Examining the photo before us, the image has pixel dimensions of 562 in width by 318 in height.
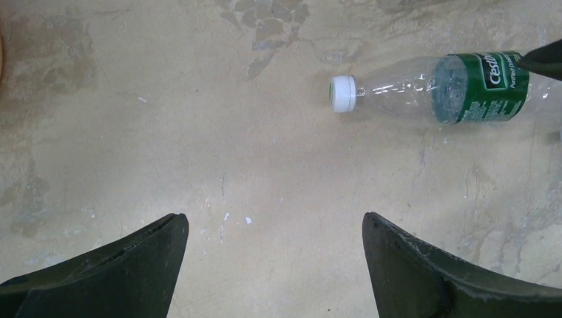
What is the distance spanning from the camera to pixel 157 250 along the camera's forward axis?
113 mm

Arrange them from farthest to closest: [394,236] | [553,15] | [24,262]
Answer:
[553,15] → [24,262] → [394,236]

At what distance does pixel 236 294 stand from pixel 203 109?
0.611 feet

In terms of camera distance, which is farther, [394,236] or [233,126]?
[233,126]

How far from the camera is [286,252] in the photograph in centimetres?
31.6

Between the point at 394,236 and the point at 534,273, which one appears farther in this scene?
the point at 534,273

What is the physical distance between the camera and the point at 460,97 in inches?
10.54

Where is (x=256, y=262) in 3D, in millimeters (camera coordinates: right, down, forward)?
(-24, 103, 314)

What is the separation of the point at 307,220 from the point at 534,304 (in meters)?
0.275

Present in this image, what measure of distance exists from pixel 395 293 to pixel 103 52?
334 millimetres

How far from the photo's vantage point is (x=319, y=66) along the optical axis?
0.321 m

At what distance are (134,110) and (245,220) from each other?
0.498ft

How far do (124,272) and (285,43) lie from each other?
278mm

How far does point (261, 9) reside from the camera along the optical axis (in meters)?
0.321

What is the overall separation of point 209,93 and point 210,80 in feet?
0.041

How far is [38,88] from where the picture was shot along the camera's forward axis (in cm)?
31.2

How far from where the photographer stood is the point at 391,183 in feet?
1.051

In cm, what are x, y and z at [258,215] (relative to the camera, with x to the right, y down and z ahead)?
(-2.2, 5.6, 31.6)

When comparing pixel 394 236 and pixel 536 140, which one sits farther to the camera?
pixel 536 140

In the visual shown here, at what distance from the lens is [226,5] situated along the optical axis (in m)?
0.320

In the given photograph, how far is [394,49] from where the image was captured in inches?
12.74

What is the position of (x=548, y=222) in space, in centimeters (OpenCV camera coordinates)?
(28.3, 6.7, 32.4)

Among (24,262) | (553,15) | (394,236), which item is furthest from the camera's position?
(553,15)
